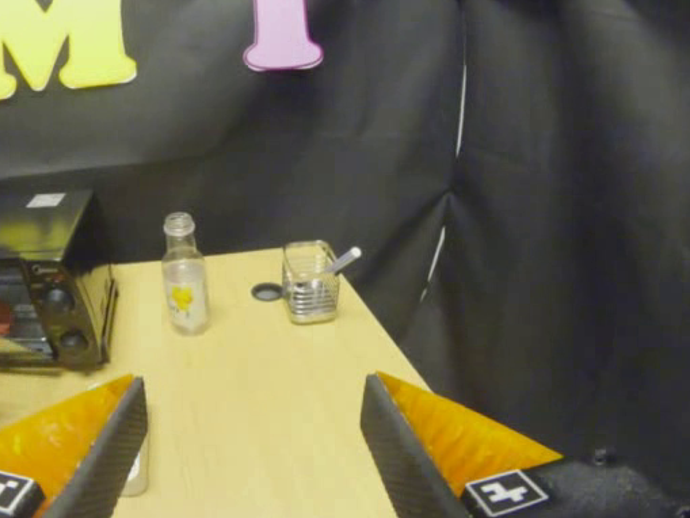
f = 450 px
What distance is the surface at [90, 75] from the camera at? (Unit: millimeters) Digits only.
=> 615
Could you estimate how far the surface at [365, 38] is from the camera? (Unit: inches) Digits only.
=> 30.3
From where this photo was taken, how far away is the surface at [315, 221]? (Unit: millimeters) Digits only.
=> 933
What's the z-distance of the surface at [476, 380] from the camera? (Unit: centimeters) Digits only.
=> 108.9
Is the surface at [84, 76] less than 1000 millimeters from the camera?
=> Yes.
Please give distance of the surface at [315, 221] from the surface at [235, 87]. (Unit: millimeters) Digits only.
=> 366
